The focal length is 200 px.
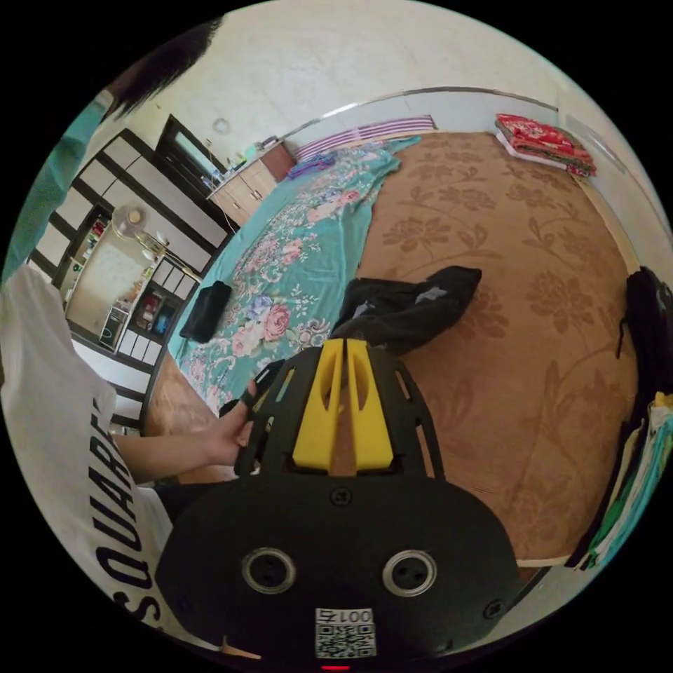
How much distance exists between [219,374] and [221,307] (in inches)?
16.22

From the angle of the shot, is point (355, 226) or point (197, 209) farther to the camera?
point (197, 209)

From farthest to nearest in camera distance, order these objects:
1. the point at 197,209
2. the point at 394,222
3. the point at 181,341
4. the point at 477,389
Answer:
the point at 197,209 > the point at 181,341 > the point at 394,222 > the point at 477,389

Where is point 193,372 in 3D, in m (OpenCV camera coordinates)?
(-0.826, 0.161, 0.934)

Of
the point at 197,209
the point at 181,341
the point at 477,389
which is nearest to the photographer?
the point at 477,389

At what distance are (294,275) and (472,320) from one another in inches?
27.62

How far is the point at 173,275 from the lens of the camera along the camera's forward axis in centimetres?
299.9

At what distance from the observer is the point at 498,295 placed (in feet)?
1.40

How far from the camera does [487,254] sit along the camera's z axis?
483 millimetres

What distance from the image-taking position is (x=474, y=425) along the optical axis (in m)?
0.36

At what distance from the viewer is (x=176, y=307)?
3.30 metres

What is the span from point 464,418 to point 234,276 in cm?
134.2

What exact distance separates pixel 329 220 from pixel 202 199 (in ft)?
13.53

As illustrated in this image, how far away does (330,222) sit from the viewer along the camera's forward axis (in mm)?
857

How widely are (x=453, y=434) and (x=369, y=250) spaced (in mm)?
663

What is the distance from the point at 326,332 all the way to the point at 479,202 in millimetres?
835

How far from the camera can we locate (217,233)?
3454mm

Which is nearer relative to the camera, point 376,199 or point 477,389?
point 477,389

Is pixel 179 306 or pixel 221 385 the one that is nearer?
pixel 221 385

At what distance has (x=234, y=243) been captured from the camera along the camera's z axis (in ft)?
4.71

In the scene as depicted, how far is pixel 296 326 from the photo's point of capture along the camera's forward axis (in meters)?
0.69

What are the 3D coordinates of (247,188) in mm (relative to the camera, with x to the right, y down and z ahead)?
(-1194, -2012, 1933)

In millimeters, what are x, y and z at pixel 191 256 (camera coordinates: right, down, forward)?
(-3043, -1812, 3174)
